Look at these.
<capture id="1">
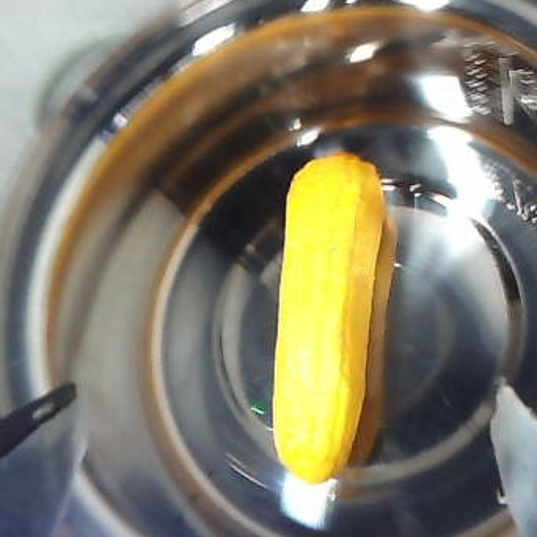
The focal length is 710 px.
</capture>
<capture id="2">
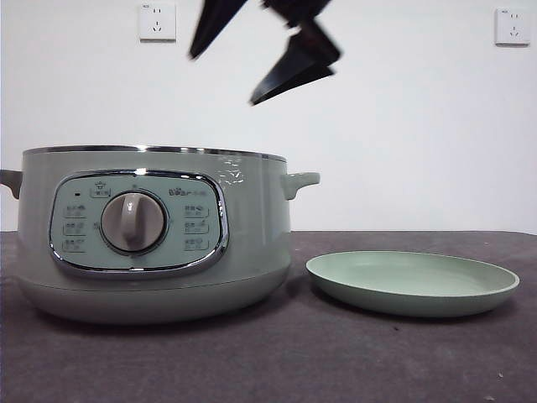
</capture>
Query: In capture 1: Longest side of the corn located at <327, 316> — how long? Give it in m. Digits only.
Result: 0.129
